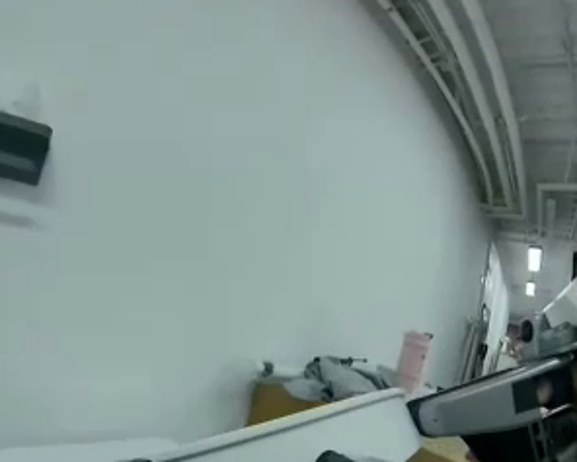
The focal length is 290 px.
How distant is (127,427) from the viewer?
22.21 inches

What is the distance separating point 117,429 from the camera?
1.788ft

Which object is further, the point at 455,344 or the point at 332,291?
the point at 455,344

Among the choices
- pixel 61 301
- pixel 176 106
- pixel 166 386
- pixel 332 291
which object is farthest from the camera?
pixel 332 291

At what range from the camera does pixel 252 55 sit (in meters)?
0.954

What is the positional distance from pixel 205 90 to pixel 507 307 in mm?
6507

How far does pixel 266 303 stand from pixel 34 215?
2.278ft

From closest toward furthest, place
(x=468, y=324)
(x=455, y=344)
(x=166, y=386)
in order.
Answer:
(x=166, y=386) → (x=455, y=344) → (x=468, y=324)

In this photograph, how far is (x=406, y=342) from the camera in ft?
3.328

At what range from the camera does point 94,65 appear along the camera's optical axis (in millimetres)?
605

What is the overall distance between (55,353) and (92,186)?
0.389 meters

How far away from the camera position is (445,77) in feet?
6.591

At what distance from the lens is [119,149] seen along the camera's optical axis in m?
0.641

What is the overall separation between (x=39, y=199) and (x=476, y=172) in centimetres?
367.3

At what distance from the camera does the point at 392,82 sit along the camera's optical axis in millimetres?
1687

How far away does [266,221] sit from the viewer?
951 mm

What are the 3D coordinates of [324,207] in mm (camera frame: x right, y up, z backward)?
(138, 91, -1169)

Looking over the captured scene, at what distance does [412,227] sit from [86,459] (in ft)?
6.177

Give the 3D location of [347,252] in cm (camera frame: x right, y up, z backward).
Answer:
(25.5, -8.6, -128.0)

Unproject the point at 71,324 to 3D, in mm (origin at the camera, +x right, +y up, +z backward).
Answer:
(-476, -182, -515)

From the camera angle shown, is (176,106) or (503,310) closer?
(176,106)

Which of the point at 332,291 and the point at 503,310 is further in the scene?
the point at 503,310

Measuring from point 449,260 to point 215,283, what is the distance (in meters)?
2.228
